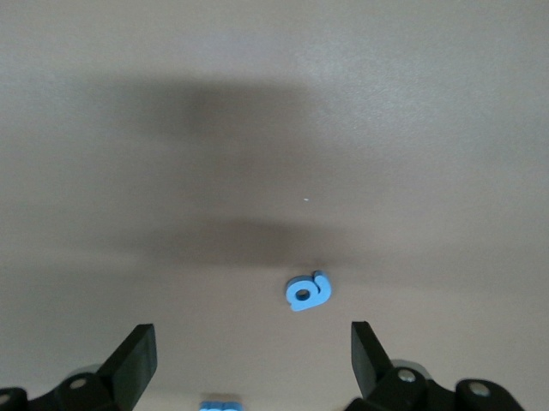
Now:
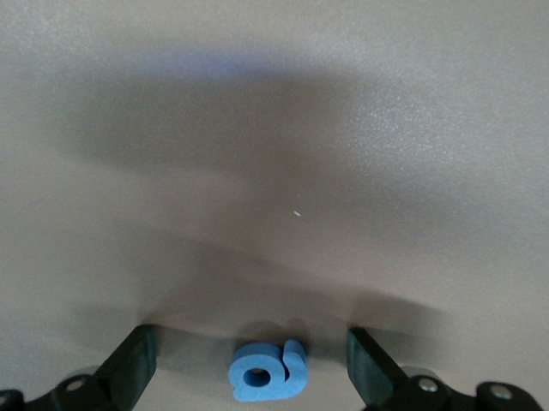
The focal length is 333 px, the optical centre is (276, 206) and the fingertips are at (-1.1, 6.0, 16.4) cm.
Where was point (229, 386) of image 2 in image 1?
[288, 303]
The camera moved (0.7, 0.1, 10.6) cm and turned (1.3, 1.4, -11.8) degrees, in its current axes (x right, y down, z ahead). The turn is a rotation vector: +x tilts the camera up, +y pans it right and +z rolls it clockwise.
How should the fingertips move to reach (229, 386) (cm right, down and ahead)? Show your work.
Same point in image 1: (288, 303)
Lens distortion: small
With the camera's turn undone = (288, 303) rotated by (-1.3, -1.4, 11.8) degrees = (259, 311)
Shift in y = 311 − 386 = -75 px
Pixels from centre = 311 − 206 = 105 px
Depth = (focal length × move down − pixels from centre × move ahead) ÷ shift = (333 × 0.1 − 105 × 10.6) ÷ (-75) = (33.3 − 1113) ÷ (-75) = -1079.7 ÷ (-75) = 14.4 cm
Right of the camera = (x − centre x) × depth ÷ focal length = (229 − 276) × 14.4 ÷ 333 = -2.0 cm
Down from the camera = (y − centre y) × depth ÷ focal length = (386 − 206) × 14.4 ÷ 333 = 7.8 cm
From the fingertips = (right, down, depth) − fingertips = (-2.0, 7.8, 14.4) − (-1.1, 6.0, 16.4) = (-0.9, 1.8, -2.0) cm
Between the fingers? maybe
